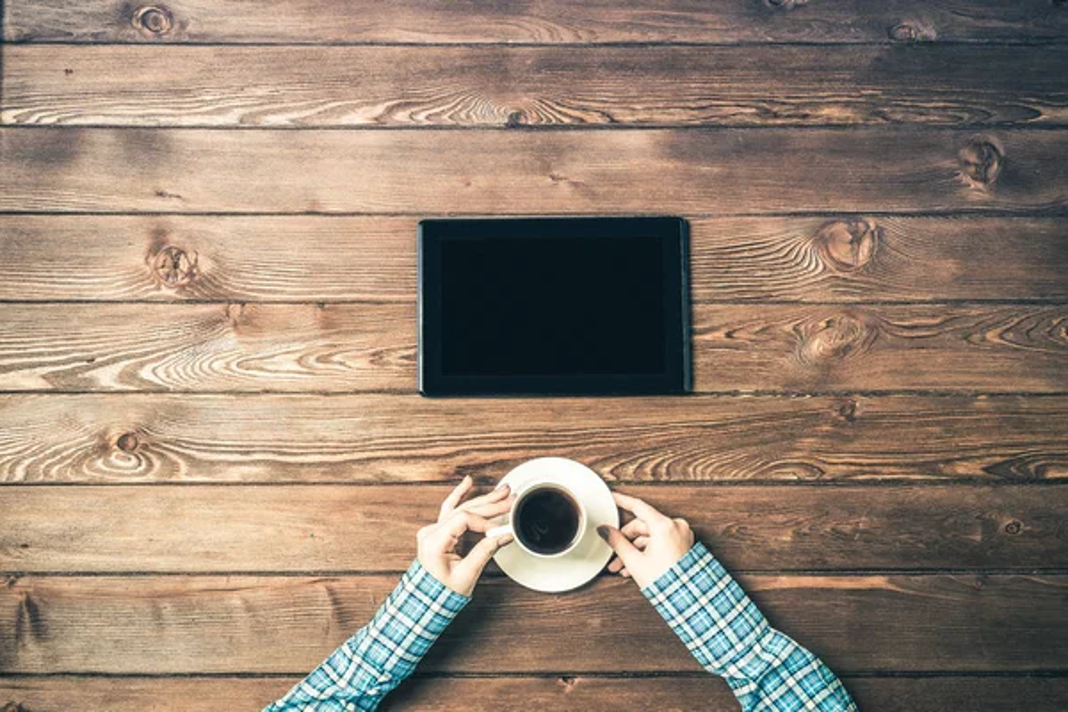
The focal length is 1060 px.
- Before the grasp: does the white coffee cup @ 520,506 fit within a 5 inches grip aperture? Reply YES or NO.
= YES.
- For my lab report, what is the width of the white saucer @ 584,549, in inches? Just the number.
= 4.9
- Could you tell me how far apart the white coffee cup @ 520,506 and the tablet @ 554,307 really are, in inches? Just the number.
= 7.7
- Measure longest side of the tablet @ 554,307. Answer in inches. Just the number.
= 10.2
